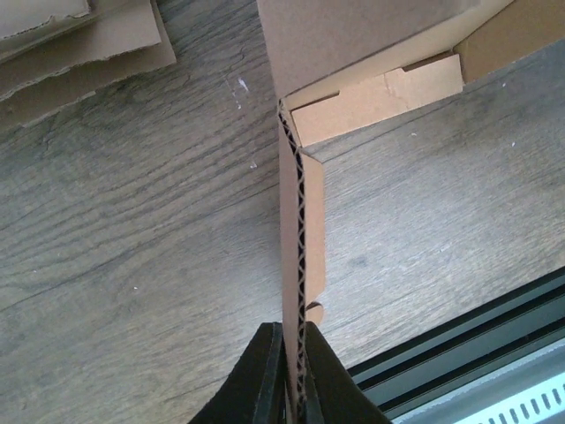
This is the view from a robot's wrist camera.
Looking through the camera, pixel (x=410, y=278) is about 11.9 inches away.
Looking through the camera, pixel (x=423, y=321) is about 12.2 inches away.
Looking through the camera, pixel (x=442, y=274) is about 11.9 inches away.
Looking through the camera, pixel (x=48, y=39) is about 9.7 inches away.
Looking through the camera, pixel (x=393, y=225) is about 11.6 inches away.
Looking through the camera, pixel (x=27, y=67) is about 9.0 inches away.
